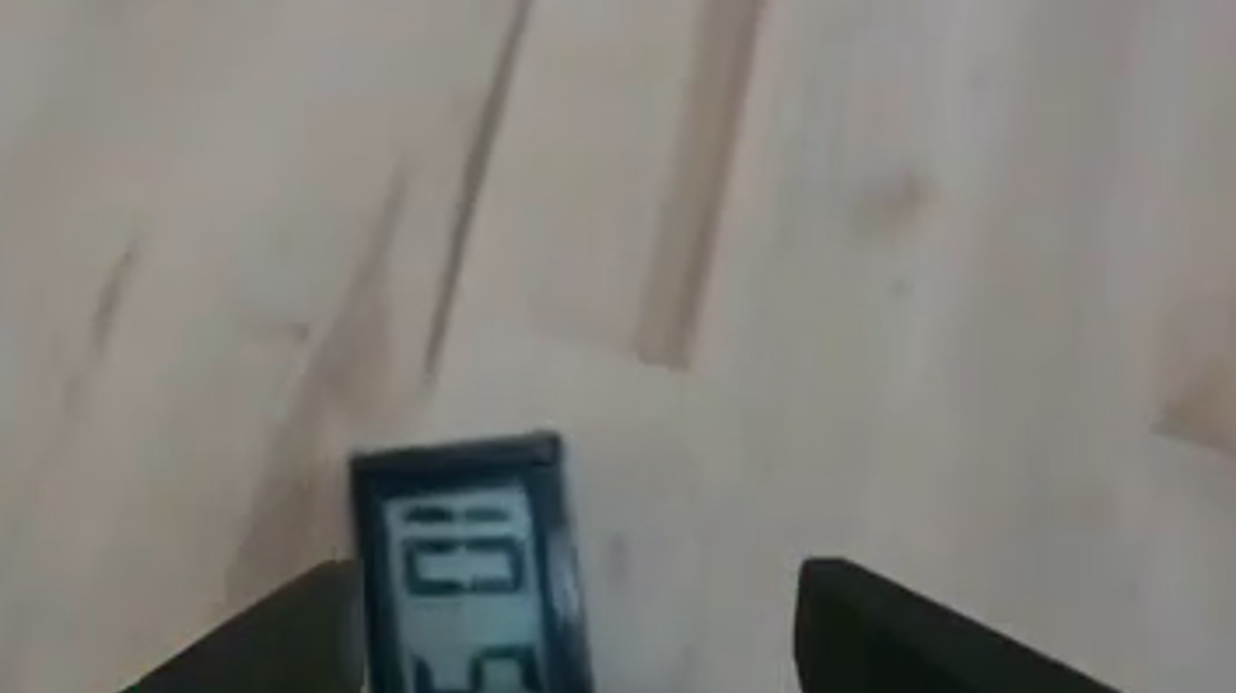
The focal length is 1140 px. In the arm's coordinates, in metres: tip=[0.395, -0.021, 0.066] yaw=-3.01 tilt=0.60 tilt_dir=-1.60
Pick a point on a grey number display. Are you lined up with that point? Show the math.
Grey number display: at (484, 649)
Going straight down, the gripper lands at: (509, 628)
Offset right in the image ≈ -0.003 m
Offset up in the image ≈ -0.004 m
Image right, in the arm's axes = (cos(yaw), sin(yaw)) = (cos(-3.01), sin(-3.01)) = (-0.991, -0.131)
Image up, in the arm's axes = (-sin(yaw), cos(yaw)) = (0.131, -0.991)
Move = offset right · image right + offset up · image up = -0.003 · (-0.991, -0.131) + (-0.004) · (0.131, -0.991) = (0.002, 0.004) m
Target = tip + move = (0.395, -0.021) + (0.002, 0.004) = (0.397, -0.017) m
Length of the move = √(0.002² + 0.004²) = 0.004 m
Lined up (within 0.02 m)? 0.004 < 0.02, so yes
